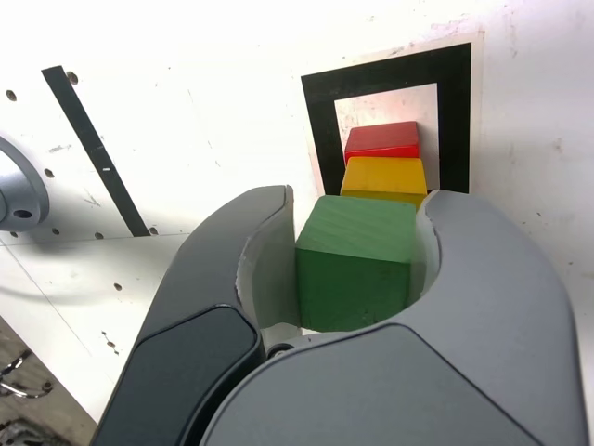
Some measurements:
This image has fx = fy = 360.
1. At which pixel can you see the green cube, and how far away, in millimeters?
(355, 259), 113 mm
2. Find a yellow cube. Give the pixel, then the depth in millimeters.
(385, 177), 180 mm
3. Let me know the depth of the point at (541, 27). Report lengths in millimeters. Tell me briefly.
Close to 185 mm.
